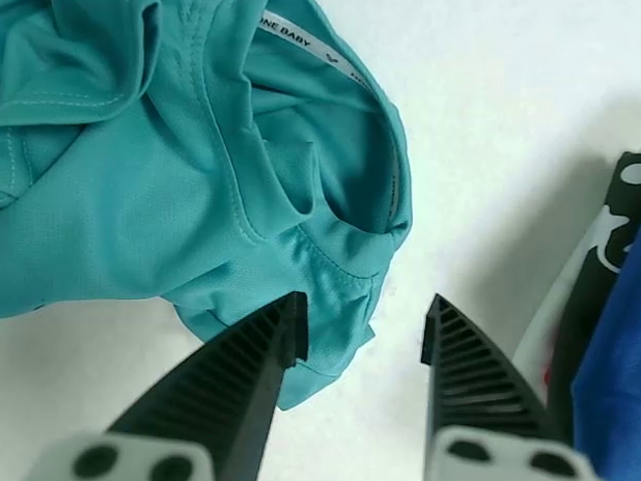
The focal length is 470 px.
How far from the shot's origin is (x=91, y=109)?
18.4 cm

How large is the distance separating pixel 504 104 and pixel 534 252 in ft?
0.232

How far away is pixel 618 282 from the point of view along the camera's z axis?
17.4 centimetres

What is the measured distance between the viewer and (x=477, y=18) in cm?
20.3

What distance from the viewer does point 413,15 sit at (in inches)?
7.98

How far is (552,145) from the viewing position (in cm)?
21.2

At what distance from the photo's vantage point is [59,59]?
0.192 meters

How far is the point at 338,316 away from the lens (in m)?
0.217

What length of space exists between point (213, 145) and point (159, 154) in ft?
0.071

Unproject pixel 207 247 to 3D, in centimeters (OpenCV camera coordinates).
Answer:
(-4.7, 0.3, 19.8)

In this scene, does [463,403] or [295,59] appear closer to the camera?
[463,403]

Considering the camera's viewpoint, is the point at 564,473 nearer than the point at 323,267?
Yes

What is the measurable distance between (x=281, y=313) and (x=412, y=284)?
4.40 inches

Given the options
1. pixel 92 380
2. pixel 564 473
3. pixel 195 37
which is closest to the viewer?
pixel 564 473

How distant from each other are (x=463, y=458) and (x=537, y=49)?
193 millimetres

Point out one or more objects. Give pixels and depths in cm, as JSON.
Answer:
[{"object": "collar", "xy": [347, 178], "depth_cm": 21.3}]

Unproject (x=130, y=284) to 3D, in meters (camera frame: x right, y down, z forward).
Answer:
(-0.079, 0.018, 0.198)

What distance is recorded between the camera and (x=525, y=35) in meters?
0.204
